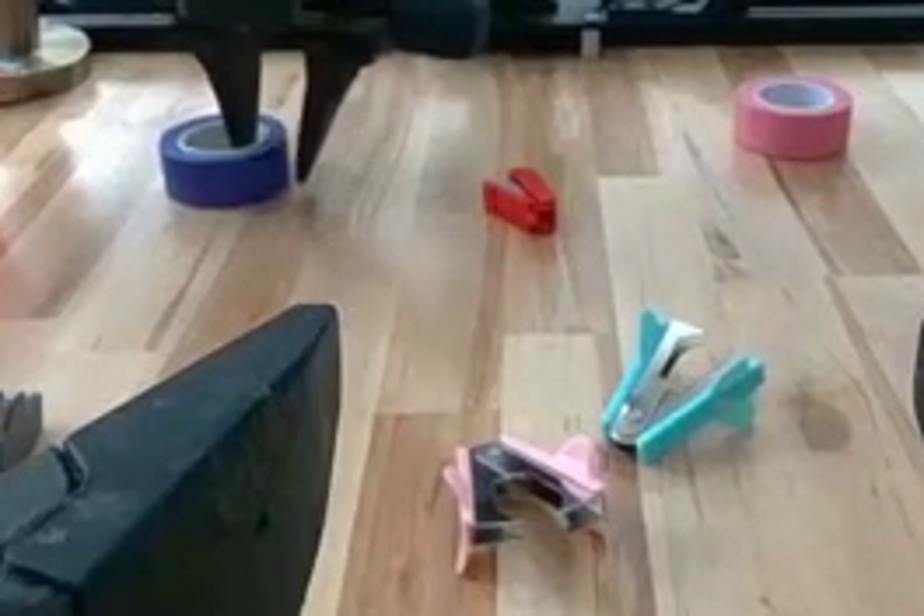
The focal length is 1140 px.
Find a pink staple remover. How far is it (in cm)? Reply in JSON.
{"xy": [505, 467], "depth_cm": 35.0}
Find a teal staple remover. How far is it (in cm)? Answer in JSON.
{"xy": [652, 414], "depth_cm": 38.6}
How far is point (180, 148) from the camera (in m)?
0.542
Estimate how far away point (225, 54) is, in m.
0.523
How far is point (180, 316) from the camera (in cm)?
45.5
